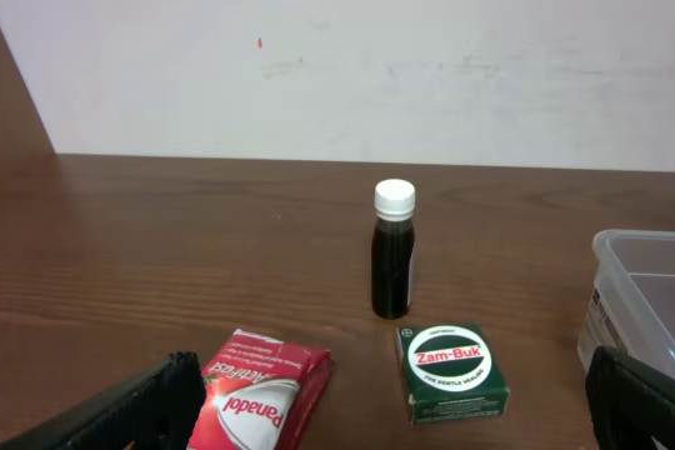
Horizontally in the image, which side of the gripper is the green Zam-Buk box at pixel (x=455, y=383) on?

right

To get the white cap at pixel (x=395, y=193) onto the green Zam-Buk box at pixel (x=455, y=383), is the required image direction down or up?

down

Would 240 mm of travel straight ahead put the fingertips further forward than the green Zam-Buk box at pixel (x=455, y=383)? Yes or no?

Yes.

